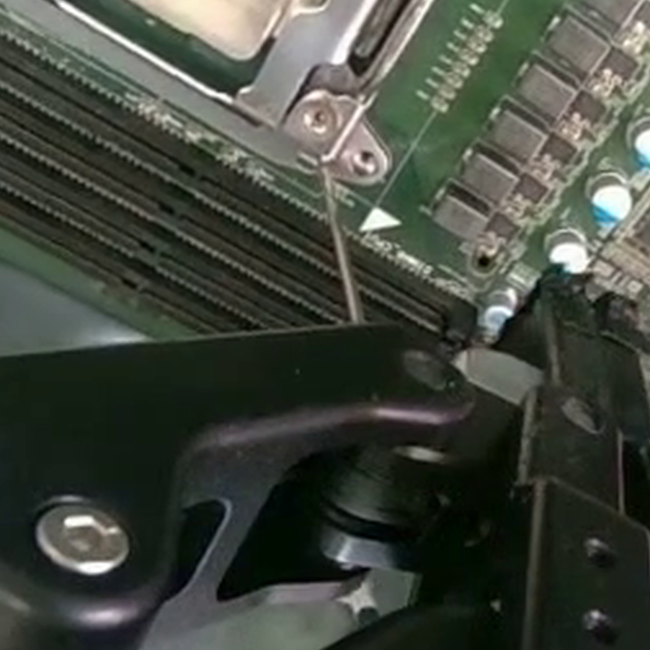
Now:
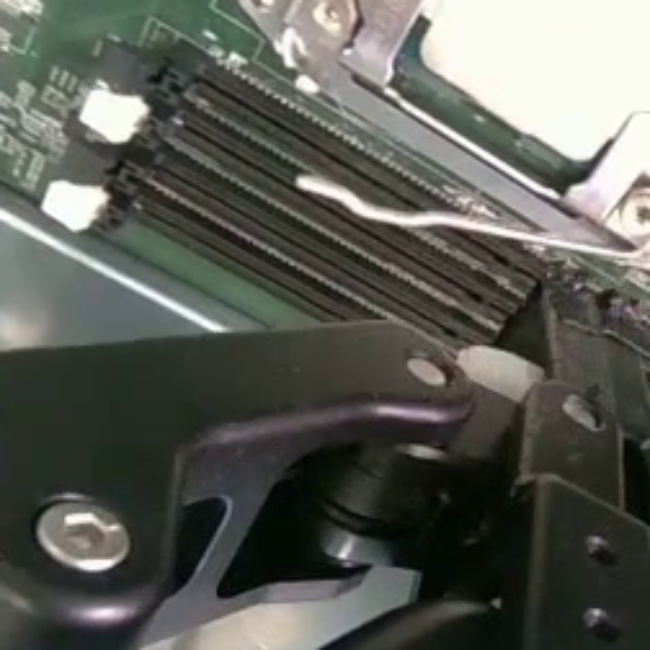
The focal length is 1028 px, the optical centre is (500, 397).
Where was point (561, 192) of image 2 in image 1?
[232, 95]
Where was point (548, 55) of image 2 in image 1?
out of view
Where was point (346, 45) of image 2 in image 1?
out of view
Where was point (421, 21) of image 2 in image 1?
out of view
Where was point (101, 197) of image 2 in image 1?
out of view
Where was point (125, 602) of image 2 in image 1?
on the gripper
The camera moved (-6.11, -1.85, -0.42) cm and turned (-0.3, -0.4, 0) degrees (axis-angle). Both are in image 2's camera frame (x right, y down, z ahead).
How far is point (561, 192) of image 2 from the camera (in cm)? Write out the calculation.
Same point in image 1: (232, 95)
Lens distortion: small
Without the rotation = (232, 95) rotated by (0.3, 0.4, 0) degrees = (239, 90)
Parallax in x = 239 - 561 = -322 px
Pixels from centre = 239 - 500 = -261 px
Depth = (focal length * move right - pixels from centre * move ahead) / parallax = (1028 * (-6.11) - (-261) * (-0.42)) / (-322) = (-6281.08 - 109.62) / (-322) = -6390.7 / (-322) = 19.8 cm
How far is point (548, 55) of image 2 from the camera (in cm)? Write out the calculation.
Same point in image 1: out of view, so can't triangulate
Estimated depth ≈ 18.2 cm
